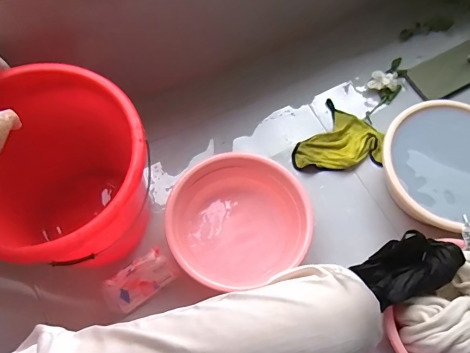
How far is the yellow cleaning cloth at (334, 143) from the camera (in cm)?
97.5
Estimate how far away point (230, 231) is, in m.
0.781
